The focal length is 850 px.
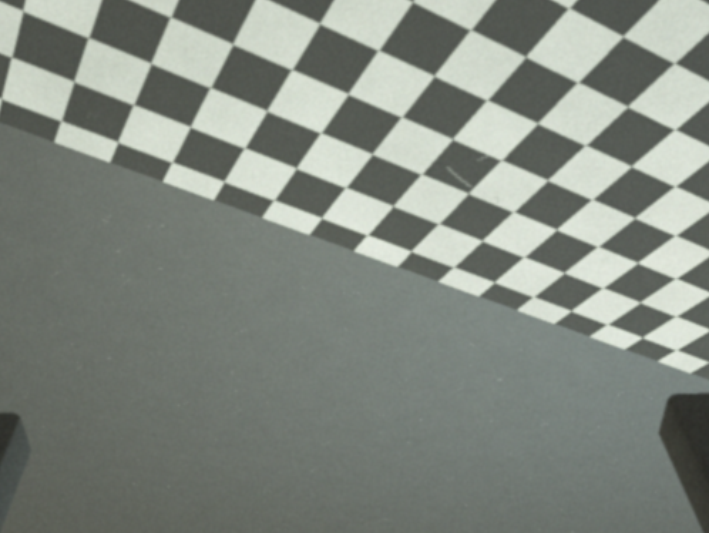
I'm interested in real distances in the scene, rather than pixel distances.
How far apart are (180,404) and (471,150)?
1.844 m

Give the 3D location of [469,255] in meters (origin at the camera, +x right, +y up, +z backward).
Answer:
(0.029, 0.003, -0.217)

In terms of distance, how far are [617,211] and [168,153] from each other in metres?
0.105

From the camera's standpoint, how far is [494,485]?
2.231 m

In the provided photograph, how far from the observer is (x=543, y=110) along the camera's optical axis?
0.177 m

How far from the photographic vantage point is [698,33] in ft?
0.525

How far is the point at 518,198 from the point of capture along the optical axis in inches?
7.82

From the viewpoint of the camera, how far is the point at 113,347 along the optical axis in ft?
5.754

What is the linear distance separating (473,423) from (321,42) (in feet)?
6.092

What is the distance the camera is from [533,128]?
0.181m

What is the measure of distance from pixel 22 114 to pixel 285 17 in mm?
65

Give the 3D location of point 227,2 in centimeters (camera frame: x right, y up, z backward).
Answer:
(-2.4, 4.9, -15.9)

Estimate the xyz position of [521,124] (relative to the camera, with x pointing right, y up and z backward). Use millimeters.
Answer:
(35, 30, -180)

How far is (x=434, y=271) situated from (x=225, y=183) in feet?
0.199

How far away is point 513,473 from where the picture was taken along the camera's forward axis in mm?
2167

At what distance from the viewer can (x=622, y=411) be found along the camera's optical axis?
73.64 inches

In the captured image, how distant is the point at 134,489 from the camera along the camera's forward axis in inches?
93.84
